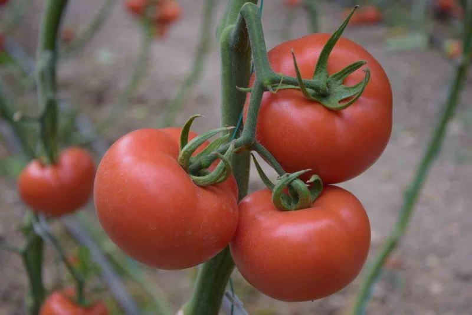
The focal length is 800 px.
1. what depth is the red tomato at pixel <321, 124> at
40.5 cm
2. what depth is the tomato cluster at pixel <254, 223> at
40.9 cm
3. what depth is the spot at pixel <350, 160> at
41.3 cm
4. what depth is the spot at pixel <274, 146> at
41.4 cm
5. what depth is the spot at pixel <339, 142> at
40.6 cm
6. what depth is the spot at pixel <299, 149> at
40.7 cm
